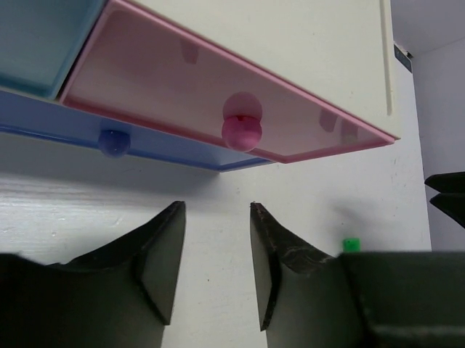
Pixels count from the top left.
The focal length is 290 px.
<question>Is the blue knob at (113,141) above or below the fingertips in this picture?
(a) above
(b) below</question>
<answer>a</answer>
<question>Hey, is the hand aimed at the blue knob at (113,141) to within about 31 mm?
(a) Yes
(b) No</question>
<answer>b</answer>
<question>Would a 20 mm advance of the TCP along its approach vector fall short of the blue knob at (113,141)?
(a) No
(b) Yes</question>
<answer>b</answer>
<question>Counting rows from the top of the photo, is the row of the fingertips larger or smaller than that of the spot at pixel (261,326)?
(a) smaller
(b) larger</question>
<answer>a</answer>
